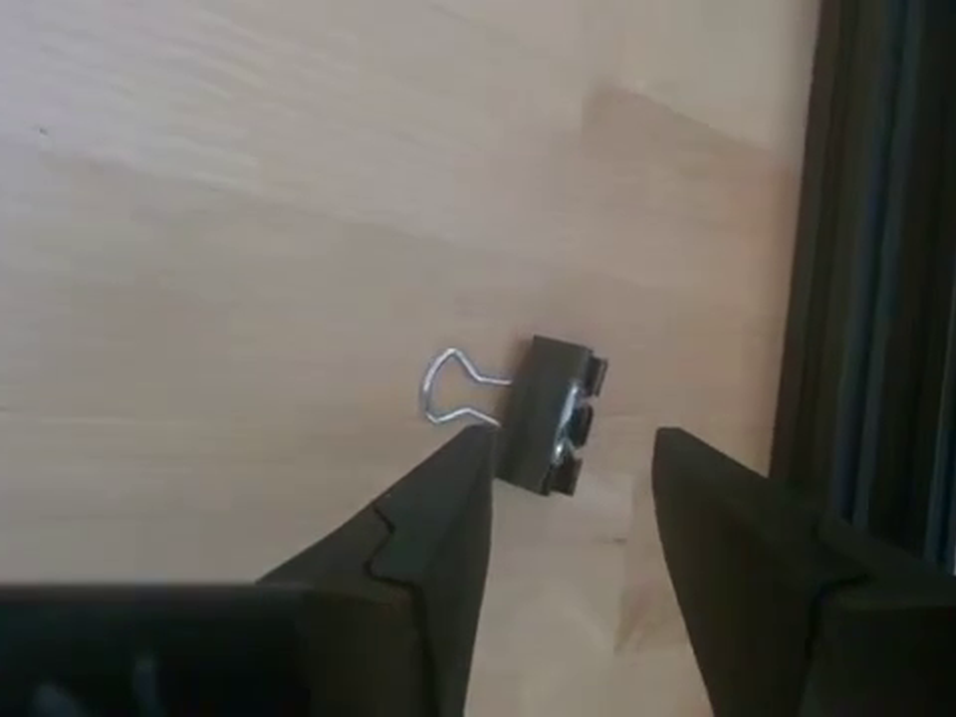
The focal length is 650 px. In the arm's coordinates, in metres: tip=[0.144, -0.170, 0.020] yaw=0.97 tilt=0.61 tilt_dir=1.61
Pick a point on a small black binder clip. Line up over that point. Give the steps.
Small black binder clip: at (556, 411)
Going straight down, the gripper lands at: (484, 443)
Error right in the image: about 0.013 m
Error up in the image: about 0.006 m
Image right, in the arm's axes = (cos(yaw), sin(yaw)) = (cos(0.97), sin(0.97)) = (0.565, 0.825)
Image up, in the arm's axes = (-sin(yaw), cos(yaw)) = (-0.825, 0.565)
Move = error right * image right + error up * image up = 0.013 * (0.565, 0.825) + 0.006 * (-0.825, 0.565) = (0.002, 0.014) m
Goal = tip + move = (0.144, -0.170) + (0.002, 0.014) = (0.146, -0.156) m
Distance to move = sqrt(0.002^2 + 0.014^2) = 0.014 m
Lined up already (within 0.02 m)? 0.014 < 0.02, so yes
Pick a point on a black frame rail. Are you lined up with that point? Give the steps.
Black frame rail: at (887, 281)
Going straight down, the gripper lands at: (484, 443)
Error right in the image: about 0.125 m
Error up in the image: about 0.040 m
Image right, in the arm's axes = (cos(yaw), sin(yaw)) = (cos(0.97), sin(0.97)) = (0.565, 0.825)
Image up, in the arm's axes = (-sin(yaw), cos(yaw)) = (-0.825, 0.565)
Move = error right * image right + error up * image up = 0.125 * (0.565, 0.825) + 0.040 * (-0.825, 0.565) = (0.038, 0.126) m
Goal = tip + move = (0.144, -0.170) + (0.038, 0.126) = (0.182, -0.044) m
Distance to move = sqrt(0.038^2 + 0.126^2) = 0.132 m
Lined up (within 0.02 m)? 0.132 >= 0.02, so no
